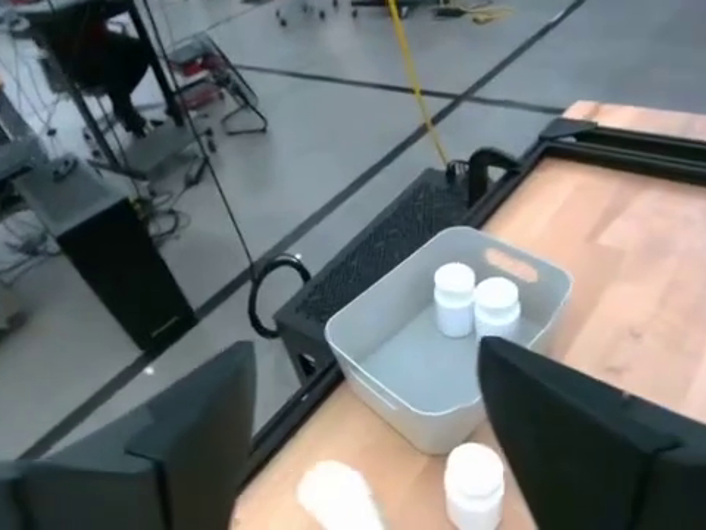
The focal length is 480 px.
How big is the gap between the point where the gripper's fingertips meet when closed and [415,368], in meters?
0.378

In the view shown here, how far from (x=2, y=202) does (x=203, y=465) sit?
2.606 meters

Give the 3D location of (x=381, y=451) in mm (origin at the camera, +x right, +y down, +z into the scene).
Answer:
(24, 163, 416)

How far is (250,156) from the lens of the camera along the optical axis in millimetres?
2657

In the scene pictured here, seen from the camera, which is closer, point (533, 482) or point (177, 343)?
point (533, 482)

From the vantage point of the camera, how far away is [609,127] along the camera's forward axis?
720 mm

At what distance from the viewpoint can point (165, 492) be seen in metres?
0.058

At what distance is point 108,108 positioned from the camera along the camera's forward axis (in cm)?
289.8

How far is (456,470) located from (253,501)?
18.2 centimetres

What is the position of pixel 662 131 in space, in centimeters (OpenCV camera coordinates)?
(43.1, -18.6, 69.3)

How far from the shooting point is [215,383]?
80mm

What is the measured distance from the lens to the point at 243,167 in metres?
2.582

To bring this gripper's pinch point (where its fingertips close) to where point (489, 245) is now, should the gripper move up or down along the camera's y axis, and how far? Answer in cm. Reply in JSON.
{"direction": "up", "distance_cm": 4.0}

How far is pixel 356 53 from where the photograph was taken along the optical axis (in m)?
3.543

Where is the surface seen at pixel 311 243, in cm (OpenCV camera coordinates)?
(-17.9, -8.9, 198.4)

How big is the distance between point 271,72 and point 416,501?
3.656m

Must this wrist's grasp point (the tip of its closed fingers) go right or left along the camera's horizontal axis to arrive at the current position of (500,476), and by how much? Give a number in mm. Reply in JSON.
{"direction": "right", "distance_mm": 95}

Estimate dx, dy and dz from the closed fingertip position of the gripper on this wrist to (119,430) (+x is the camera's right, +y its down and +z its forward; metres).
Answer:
(-0.035, 0.003, -0.047)

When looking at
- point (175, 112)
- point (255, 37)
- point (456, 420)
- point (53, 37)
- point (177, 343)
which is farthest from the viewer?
point (255, 37)

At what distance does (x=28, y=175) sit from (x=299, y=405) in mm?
1806

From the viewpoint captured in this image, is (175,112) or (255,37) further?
(255,37)

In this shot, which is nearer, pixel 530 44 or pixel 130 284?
pixel 130 284

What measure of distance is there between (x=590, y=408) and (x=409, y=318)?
444mm

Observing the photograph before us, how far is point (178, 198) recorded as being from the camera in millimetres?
2453

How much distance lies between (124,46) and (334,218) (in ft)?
5.861

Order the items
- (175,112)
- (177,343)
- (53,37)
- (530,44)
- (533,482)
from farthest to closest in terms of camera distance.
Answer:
1. (530,44)
2. (175,112)
3. (53,37)
4. (177,343)
5. (533,482)

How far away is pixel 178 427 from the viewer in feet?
0.211
